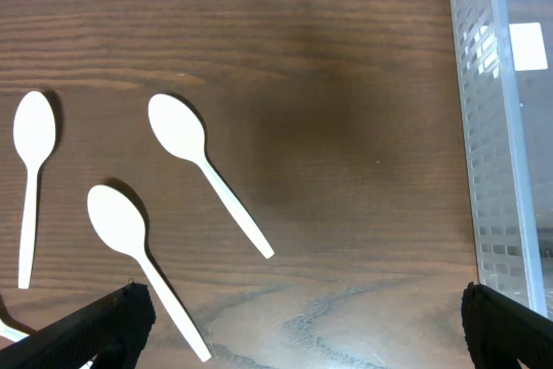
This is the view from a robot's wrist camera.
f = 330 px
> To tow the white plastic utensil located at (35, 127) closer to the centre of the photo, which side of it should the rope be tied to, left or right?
Right
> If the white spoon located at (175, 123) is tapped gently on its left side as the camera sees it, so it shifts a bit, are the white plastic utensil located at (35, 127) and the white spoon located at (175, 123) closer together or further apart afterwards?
Further apart
